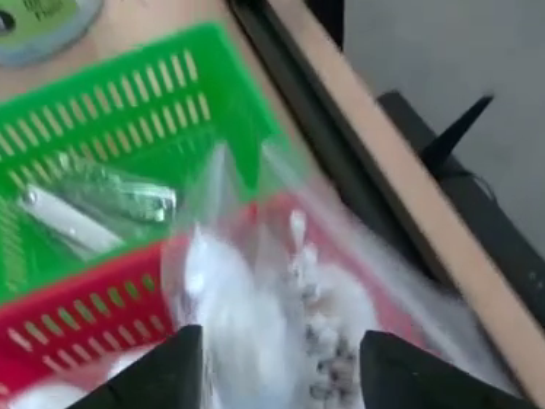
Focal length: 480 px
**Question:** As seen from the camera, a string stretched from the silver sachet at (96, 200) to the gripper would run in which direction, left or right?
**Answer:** right

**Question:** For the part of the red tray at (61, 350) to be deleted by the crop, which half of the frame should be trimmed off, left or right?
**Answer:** left

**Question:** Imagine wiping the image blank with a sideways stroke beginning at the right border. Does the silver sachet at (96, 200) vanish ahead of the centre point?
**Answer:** no

